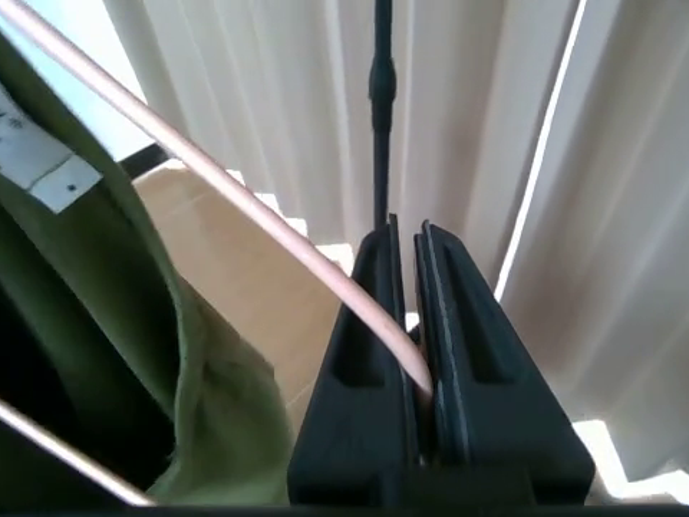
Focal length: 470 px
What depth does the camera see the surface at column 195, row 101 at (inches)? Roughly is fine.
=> 59
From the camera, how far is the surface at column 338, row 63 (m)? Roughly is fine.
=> 0.86
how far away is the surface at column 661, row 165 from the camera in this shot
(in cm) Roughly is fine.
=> 55
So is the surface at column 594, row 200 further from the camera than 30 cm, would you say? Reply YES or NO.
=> YES.
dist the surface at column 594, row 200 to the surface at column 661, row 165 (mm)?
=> 109
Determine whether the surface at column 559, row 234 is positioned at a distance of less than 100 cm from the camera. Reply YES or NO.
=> YES.
